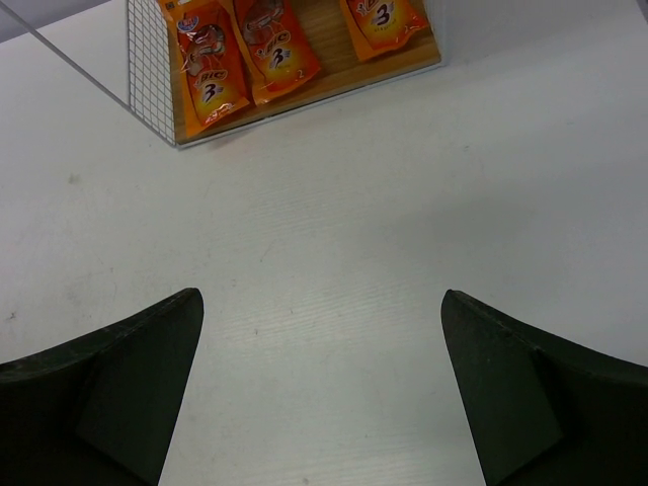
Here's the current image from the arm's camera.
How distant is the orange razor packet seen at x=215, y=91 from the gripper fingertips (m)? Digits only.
0.334

